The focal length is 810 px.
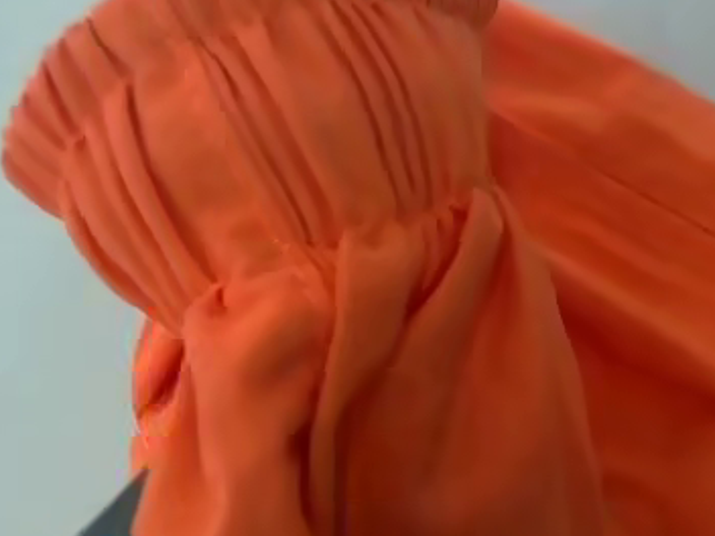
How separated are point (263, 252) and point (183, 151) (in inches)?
0.51

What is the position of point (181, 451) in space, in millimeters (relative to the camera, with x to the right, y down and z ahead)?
(-14, 15, 68)

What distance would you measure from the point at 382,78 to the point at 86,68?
0.030 m

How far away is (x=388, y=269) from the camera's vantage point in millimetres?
77

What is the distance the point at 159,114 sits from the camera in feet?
0.274

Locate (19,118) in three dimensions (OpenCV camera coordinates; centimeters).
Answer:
(-3.6, -1.6, 9.2)

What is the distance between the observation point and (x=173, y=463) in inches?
2.65

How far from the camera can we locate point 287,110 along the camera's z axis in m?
0.080

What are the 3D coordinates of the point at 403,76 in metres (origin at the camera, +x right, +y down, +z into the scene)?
(0.005, -0.020, 0.085)

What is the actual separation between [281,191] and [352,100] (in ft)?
0.039

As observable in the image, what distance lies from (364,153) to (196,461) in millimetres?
34

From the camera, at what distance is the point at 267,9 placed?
8.5 centimetres

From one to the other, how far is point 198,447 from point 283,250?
2.1cm

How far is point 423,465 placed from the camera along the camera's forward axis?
0.247 ft

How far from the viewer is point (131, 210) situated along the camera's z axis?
0.273 ft

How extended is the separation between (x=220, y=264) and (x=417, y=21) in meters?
0.034

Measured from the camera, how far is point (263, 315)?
7.3 centimetres

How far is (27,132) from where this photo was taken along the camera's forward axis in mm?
92
